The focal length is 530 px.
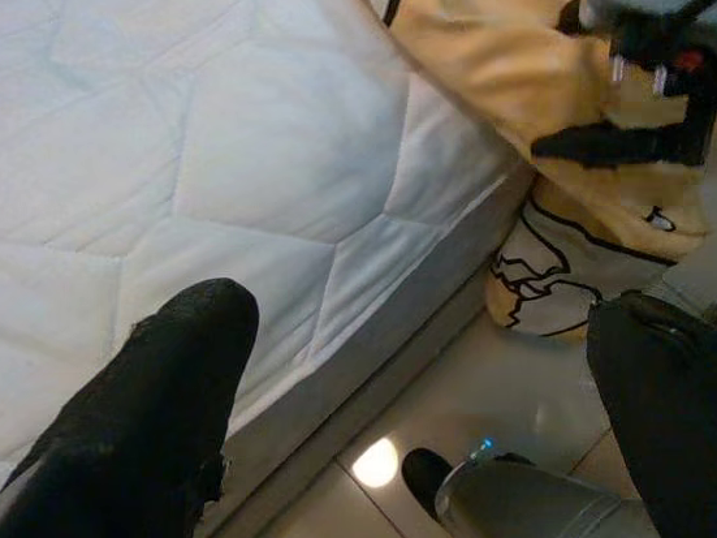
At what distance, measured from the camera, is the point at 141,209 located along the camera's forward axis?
11.30 inches

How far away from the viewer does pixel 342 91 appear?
0.304m

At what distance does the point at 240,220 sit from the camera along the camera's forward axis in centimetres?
29.1

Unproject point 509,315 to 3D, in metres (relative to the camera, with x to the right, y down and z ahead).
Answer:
(0.177, 0.055, 0.611)

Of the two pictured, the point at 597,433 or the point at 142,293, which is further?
the point at 597,433

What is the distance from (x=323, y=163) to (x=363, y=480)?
598 mm

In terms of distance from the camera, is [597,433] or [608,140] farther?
[597,433]

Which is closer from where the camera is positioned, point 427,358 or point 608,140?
point 608,140

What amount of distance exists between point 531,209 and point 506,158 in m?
0.126

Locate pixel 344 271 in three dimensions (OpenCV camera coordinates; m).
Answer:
(-0.008, 0.002, 0.320)

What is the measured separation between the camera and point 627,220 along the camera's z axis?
1.084 ft

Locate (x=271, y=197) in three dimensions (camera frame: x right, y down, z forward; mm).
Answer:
(-47, -39, 294)

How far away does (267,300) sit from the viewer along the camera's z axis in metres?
0.301

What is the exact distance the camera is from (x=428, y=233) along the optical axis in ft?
1.168

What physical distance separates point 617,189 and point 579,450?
0.560 m

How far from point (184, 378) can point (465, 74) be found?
0.862 feet

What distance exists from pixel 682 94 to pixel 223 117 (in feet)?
0.748

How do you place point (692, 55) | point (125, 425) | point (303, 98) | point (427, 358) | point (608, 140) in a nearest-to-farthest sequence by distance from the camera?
point (125, 425) < point (692, 55) < point (608, 140) < point (303, 98) < point (427, 358)

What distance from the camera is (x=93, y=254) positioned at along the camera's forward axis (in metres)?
0.283

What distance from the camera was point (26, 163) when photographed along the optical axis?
0.296 meters

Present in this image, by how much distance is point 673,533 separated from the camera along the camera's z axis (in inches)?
2.76

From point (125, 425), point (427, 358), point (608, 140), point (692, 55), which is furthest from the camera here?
point (427, 358)

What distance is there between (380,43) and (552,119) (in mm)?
109
